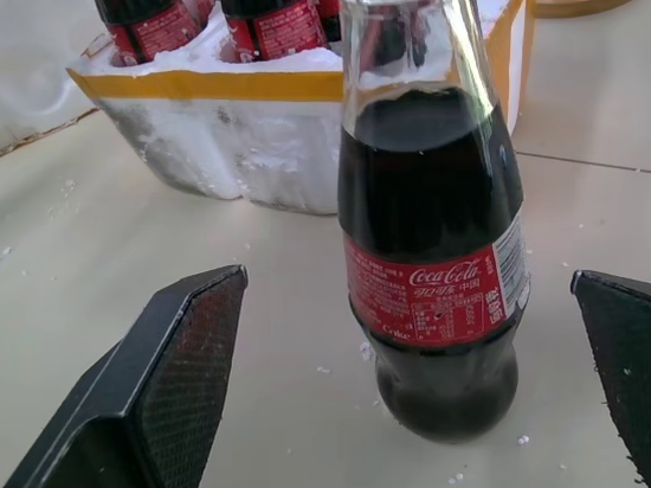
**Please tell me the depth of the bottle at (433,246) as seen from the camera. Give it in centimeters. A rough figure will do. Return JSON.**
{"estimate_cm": 11}

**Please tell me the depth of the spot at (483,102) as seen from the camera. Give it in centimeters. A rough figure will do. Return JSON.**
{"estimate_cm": 11}

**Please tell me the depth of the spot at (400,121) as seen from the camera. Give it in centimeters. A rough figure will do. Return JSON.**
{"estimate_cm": 11}

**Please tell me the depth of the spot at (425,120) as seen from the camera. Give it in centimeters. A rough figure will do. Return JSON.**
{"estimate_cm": 11}

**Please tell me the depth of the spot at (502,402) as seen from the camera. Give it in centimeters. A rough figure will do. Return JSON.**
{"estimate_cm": 18}

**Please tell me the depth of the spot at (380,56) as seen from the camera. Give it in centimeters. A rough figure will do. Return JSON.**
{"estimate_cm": 10}

